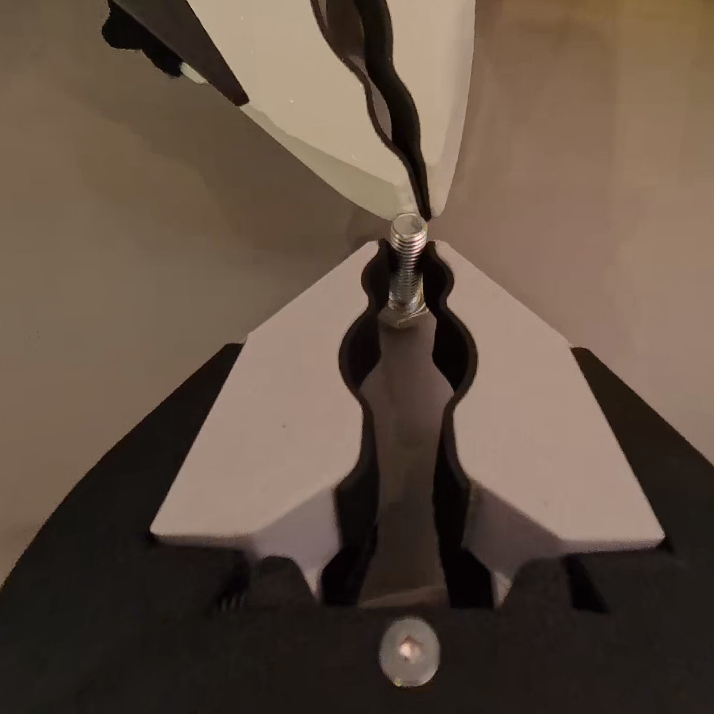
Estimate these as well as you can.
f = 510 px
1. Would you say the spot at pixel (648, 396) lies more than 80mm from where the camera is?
yes
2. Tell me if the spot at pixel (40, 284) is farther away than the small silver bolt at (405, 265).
yes
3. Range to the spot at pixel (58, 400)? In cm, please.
16.6cm
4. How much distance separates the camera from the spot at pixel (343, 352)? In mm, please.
95mm
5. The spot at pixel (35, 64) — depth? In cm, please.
18.8cm
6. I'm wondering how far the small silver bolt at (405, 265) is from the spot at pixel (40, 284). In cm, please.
11.9cm
